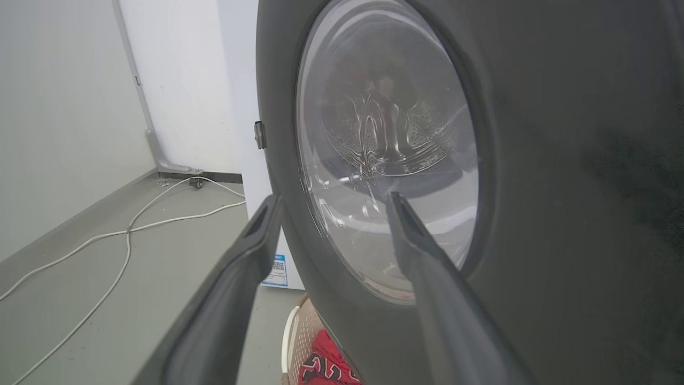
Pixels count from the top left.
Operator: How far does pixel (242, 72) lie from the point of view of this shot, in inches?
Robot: 16.9 inches or so.
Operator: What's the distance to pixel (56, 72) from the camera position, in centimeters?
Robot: I'd estimate 75.8 centimeters.
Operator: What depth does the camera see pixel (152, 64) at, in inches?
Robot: 40.3 inches, roughly.
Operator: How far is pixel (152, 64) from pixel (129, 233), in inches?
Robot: Somewhere around 26.0 inches.
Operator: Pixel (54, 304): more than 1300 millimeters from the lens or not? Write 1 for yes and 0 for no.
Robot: 0
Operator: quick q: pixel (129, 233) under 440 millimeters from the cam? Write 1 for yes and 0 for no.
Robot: 0
